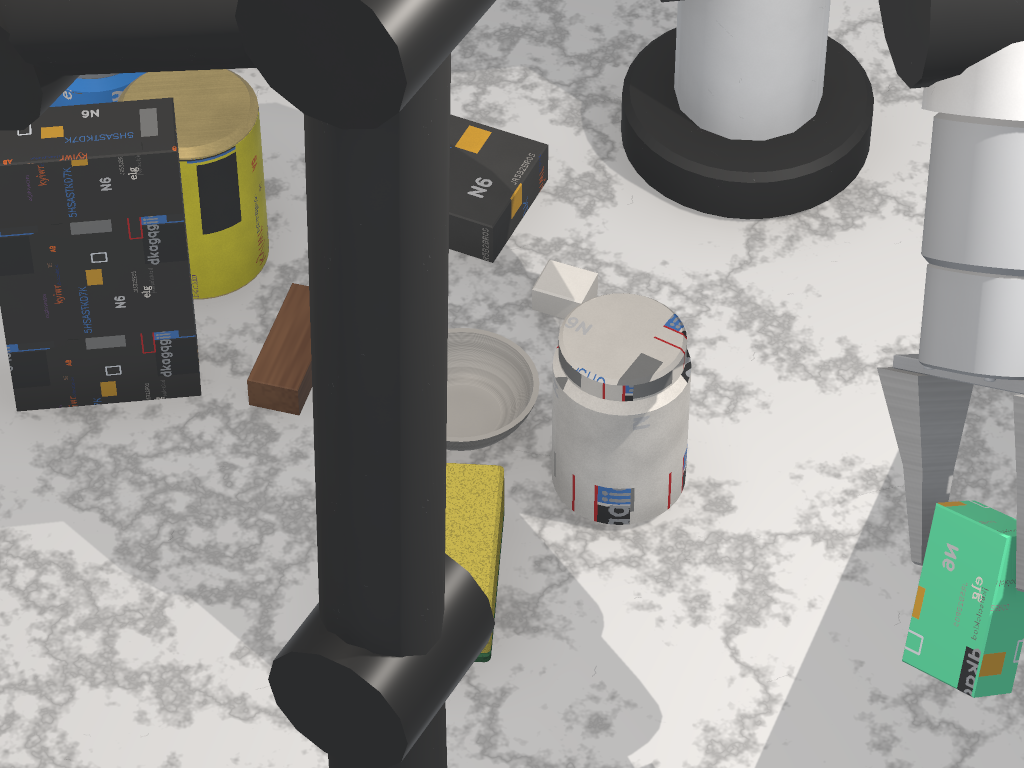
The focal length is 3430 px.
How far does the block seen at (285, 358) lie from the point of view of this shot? 1.8 m
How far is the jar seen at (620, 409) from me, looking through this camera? 1.6 m
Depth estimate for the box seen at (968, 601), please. 1.4 m
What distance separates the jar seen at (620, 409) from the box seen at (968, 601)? 0.3 m
